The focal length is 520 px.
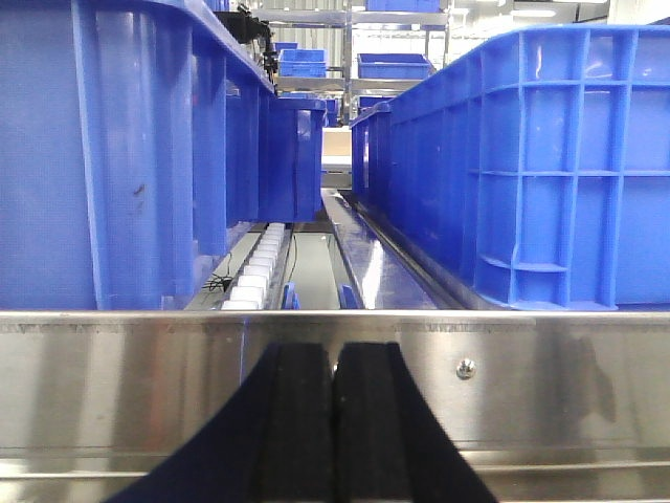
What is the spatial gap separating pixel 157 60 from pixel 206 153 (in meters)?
0.113

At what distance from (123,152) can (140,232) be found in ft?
0.134

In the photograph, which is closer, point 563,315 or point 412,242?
point 563,315

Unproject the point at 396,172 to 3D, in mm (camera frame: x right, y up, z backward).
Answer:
(84, 65, -598)

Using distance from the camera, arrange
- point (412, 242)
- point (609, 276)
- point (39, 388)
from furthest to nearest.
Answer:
point (412, 242) → point (609, 276) → point (39, 388)

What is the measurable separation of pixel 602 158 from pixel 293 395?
0.265 m

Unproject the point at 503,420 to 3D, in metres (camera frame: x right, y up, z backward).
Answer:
(0.084, -0.090, -0.245)

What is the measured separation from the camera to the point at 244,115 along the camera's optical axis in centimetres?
55.8

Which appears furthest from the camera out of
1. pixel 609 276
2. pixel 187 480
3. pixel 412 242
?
pixel 412 242

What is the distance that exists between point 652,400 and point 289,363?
0.230m

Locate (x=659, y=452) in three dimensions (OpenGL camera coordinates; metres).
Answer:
(0.163, -0.108, -0.252)

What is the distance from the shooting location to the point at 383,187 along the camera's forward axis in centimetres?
64.9

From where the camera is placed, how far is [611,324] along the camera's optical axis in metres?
0.257

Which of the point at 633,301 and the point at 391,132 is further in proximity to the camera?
the point at 391,132

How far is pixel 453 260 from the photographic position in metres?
0.384

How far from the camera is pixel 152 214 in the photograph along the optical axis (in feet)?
0.888

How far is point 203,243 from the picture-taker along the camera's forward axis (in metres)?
0.370

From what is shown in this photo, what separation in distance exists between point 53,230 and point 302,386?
20.4 centimetres

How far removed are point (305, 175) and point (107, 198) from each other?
49.7 centimetres

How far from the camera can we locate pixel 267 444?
0.255 feet

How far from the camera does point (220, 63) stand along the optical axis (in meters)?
0.375

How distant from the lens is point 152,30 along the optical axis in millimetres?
255

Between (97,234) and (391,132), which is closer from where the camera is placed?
(97,234)
